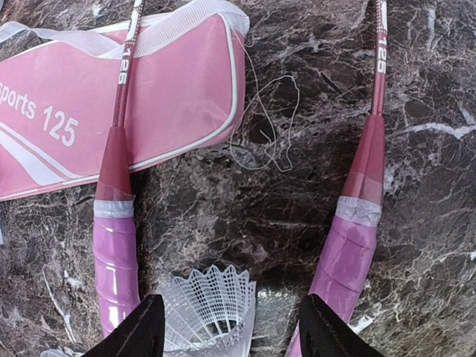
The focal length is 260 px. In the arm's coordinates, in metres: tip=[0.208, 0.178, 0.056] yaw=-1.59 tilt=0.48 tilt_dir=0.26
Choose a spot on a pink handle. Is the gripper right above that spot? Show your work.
Pink handle: at (113, 233)
Spot straight below the gripper: (243, 271)
Offset right in the image ≈ -0.067 m
Offset up in the image ≈ 0.023 m
Image right, in the arm's axes = (cos(yaw), sin(yaw)) = (cos(-1.59), sin(-1.59)) = (-0.019, -1.000)
Image up, in the arm's axes = (-sin(yaw), cos(yaw)) = (1.000, -0.019)
Move = offset right · image right + offset up · image up = -0.067 · (-0.019, -1.000) + 0.023 · (1.000, -0.019) = (0.024, 0.067) m
Target = tip + move = (0.208, 0.178) + (0.024, 0.067) = (0.232, 0.245) m
Length of the move = √(0.024² + 0.067²) = 0.071 m
Lined up (within 0.02 m)? 0.071 ≥ 0.02, so no
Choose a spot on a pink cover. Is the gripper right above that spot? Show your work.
Pink cover: at (58, 89)
Spot straight below the gripper: (243, 271)
Offset right in the image ≈ -0.132 m
Offset up in the image ≈ 0.118 m
Image right, in the arm's axes = (cos(yaw), sin(yaw)) = (cos(-1.59), sin(-1.59)) = (-0.019, -1.000)
Image up, in the arm's axes = (-sin(yaw), cos(yaw)) = (1.000, -0.019)
Move = offset right · image right + offset up · image up = -0.132 · (-0.019, -1.000) + 0.118 · (1.000, -0.019) = (0.121, 0.130) m
Target = tip + move = (0.208, 0.178) + (0.121, 0.130) = (0.329, 0.308) m
Length of the move = √(0.121² + 0.130²) = 0.178 m
Lined up (within 0.02 m)? 0.178 ≥ 0.02, so no
